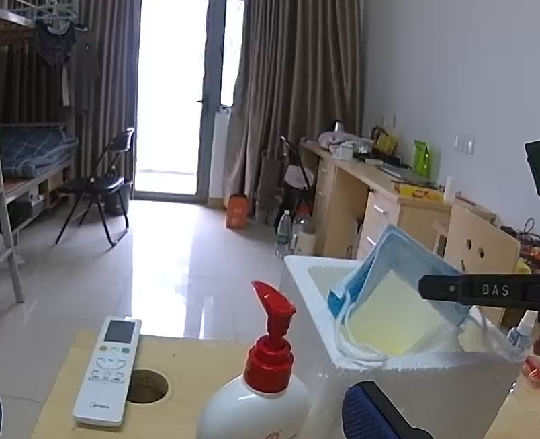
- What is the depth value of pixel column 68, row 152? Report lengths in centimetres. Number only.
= 310.7
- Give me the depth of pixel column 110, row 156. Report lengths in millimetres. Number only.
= 2865
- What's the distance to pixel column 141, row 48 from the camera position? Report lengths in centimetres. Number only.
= 339.1
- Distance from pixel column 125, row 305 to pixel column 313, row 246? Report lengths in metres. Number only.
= 1.363
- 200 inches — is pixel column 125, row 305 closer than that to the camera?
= Yes
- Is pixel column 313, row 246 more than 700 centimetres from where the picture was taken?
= No
